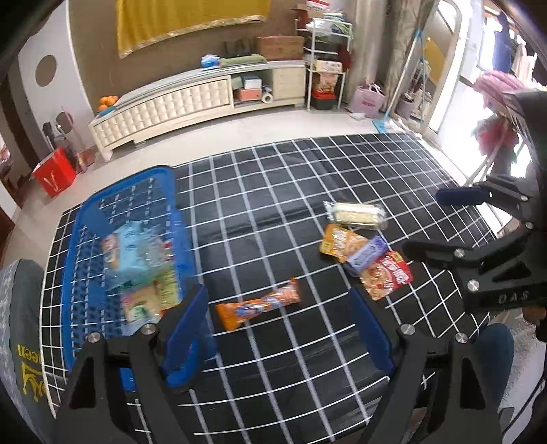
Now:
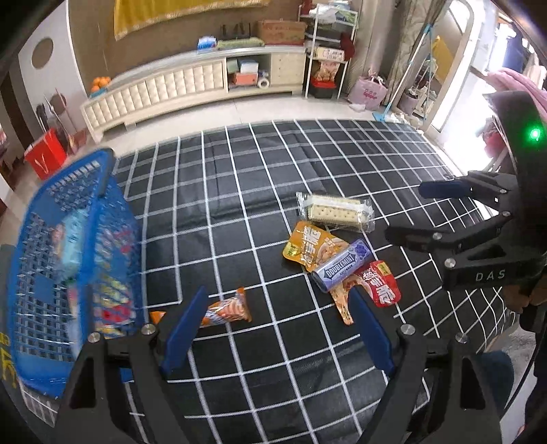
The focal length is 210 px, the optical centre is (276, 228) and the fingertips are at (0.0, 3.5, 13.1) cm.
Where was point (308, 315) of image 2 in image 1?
[345, 296]
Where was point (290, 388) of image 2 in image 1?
[336, 356]
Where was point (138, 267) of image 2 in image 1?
[194, 270]
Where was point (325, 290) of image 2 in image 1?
[355, 275]
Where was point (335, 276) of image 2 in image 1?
[362, 263]
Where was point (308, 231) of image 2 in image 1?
[337, 231]
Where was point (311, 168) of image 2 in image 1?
[332, 180]
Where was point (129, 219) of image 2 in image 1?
[183, 229]
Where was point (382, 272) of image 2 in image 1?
[396, 259]
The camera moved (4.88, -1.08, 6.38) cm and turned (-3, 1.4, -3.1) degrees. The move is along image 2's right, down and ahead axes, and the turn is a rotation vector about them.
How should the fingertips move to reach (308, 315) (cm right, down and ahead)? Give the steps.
In image 1: (345, 296)
Lens distortion: small
Without the rotation = (345, 296) rotated by (3, -1.4, 3.1) degrees = (335, 287)
Parallax in y = 287 - 315 = -28 px
Pixels from centre = 287 - 228 = 59 px
Depth = (focal length * move down - pixels from centre * move ahead) / parallax = (210 * (-1.08) - 59 * 6.38) / (-28) = (-226.8 - 376.42) / (-28) = -603.22 / (-28) = 21.5 cm
Right of the camera ~ 3.5 cm
Down from the camera ~ 9.5 cm
Offset = (right, down, depth) - fingertips = (3.5, 9.5, 21.5) - (0.0, 3.5, 13.1) = (3.5, 6.0, 8.4) cm
Between the fingers? no
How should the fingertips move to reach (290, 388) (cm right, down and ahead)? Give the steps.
In image 1: (336, 356)
Lens distortion: too large to triangulate
Depth by eye ~ 17.3 cm
Right of the camera ~ 1.4 cm
Down from the camera ~ 16.7 cm
Offset = (right, down, depth) - fingertips = (1.4, 16.7, 17.3) - (0.0, 3.5, 13.1) = (1.4, 13.2, 4.2) cm
Between the fingers? no
